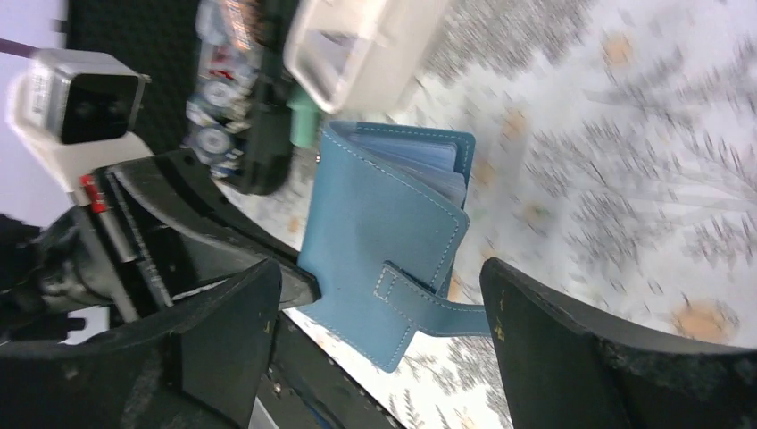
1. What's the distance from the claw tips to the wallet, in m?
Around 0.028 m, I'd say.
